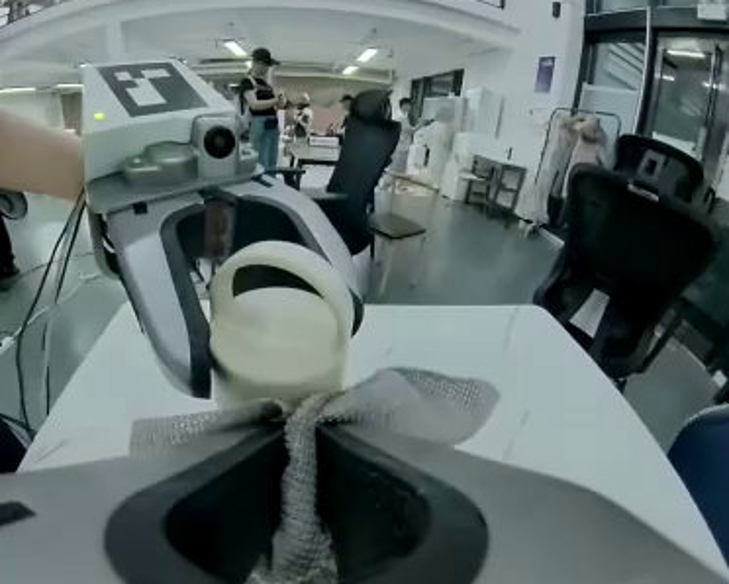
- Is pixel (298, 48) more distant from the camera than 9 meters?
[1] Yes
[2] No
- [2]
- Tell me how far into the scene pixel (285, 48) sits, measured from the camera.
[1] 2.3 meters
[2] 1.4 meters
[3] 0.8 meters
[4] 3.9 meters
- [4]
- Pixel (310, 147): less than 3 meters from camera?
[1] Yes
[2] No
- [1]
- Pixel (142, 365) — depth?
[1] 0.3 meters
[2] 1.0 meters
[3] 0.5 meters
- [1]
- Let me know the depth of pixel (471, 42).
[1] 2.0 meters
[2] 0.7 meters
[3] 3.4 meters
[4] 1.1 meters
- [3]
